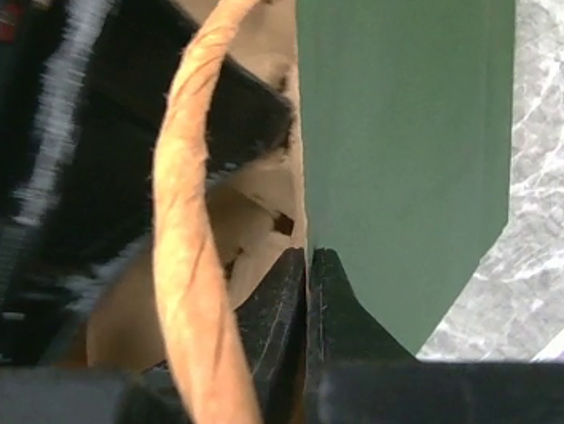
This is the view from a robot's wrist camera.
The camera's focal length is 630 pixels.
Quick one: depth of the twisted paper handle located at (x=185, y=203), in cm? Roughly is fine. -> 8 cm.
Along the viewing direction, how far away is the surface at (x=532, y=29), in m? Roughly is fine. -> 0.39 m.
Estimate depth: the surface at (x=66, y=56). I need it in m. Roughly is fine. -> 0.11 m.
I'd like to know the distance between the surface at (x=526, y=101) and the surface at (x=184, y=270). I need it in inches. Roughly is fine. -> 15 in.
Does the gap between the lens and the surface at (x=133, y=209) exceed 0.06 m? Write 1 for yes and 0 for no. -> 1
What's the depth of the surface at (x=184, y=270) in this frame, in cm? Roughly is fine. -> 7 cm.
